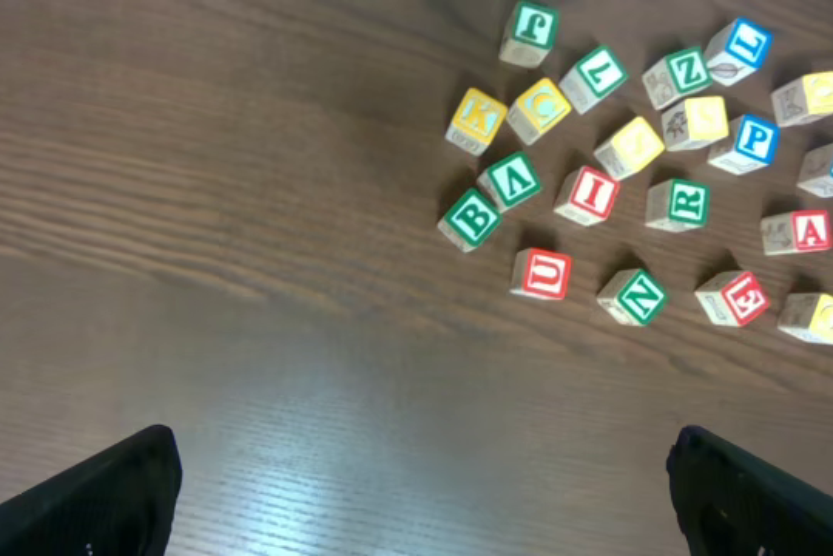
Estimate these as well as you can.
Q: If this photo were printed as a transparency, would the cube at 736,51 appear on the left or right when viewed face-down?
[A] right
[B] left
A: B
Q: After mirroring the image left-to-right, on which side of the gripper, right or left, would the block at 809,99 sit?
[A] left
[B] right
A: A
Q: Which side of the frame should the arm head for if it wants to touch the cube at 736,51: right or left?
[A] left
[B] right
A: B
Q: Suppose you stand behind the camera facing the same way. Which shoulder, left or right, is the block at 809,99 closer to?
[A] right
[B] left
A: A
